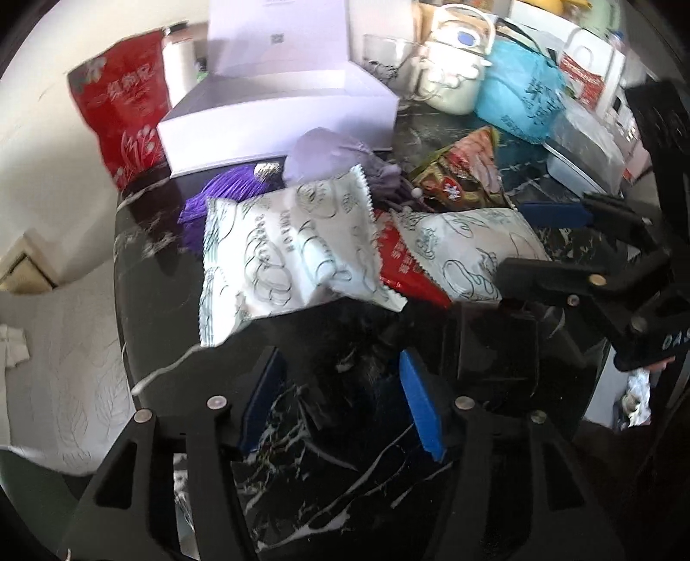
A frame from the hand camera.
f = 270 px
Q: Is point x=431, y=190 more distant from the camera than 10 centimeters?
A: yes
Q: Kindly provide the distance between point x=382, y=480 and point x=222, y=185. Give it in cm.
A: 20.2
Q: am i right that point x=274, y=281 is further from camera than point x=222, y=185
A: no
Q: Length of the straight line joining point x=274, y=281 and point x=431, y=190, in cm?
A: 14.0
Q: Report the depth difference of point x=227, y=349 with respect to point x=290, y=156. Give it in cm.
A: -3.1
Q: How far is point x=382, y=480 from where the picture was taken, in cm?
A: 9.6
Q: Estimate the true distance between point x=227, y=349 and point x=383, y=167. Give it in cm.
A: 14.5
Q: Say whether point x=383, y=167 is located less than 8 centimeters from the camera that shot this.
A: no
